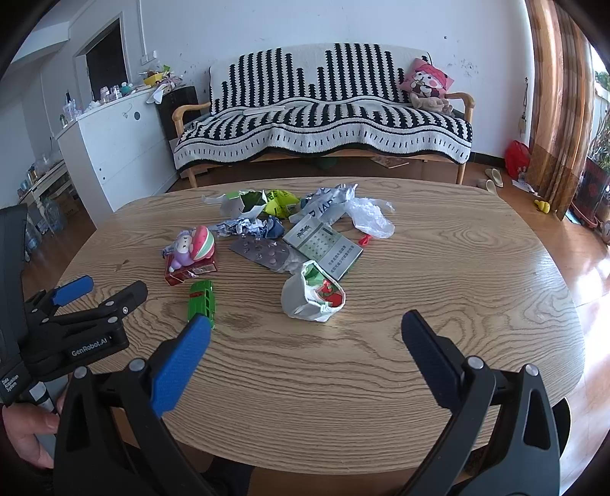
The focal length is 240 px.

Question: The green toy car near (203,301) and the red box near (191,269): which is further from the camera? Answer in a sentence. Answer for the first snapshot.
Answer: When the green toy car near (203,301) and the red box near (191,269) are compared by camera distance, the farther is the red box.

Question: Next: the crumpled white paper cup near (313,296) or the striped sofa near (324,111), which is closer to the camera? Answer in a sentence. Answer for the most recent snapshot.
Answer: When the crumpled white paper cup near (313,296) and the striped sofa near (324,111) are compared by distance to the camera, the closer is the crumpled white paper cup.

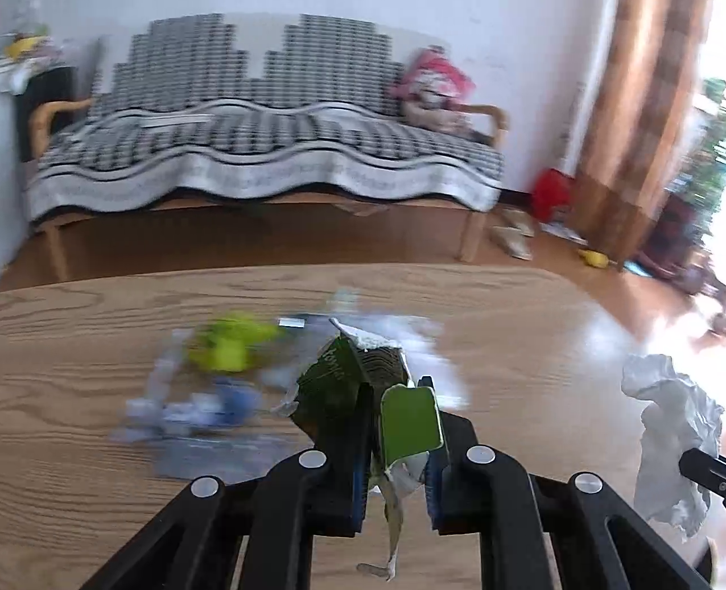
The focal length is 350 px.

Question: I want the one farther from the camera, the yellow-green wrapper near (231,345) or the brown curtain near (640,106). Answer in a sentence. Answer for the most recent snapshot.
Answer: Between the yellow-green wrapper near (231,345) and the brown curtain near (640,106), the one lying at greater depth is the brown curtain.

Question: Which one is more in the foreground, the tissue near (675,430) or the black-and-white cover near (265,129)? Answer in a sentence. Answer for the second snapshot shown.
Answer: Between the tissue near (675,430) and the black-and-white cover near (265,129), the one more in the foreground is the tissue.

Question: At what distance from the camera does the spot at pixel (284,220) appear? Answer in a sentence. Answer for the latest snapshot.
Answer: In camera coordinates, the spot at pixel (284,220) has a depth of 60.0 in.

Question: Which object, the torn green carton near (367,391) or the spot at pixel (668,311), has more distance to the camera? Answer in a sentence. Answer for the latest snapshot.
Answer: From the camera's viewpoint, the farther of the torn green carton near (367,391) and the spot at pixel (668,311) is the spot at pixel (668,311).

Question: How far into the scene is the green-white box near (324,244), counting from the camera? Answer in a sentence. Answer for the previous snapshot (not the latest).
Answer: The green-white box near (324,244) has a depth from the camera of 12.8 in.

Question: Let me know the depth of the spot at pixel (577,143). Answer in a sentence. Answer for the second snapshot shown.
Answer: Looking through the camera, the spot at pixel (577,143) is about 75.9 in away.

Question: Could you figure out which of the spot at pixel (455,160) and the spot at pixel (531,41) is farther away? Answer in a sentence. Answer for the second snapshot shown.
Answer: As for the spot at pixel (455,160) and the spot at pixel (531,41), the farther away is the spot at pixel (531,41).

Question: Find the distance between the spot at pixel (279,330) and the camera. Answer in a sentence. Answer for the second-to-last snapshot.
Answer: The distance from the camera to the spot at pixel (279,330) is 10.5 in.

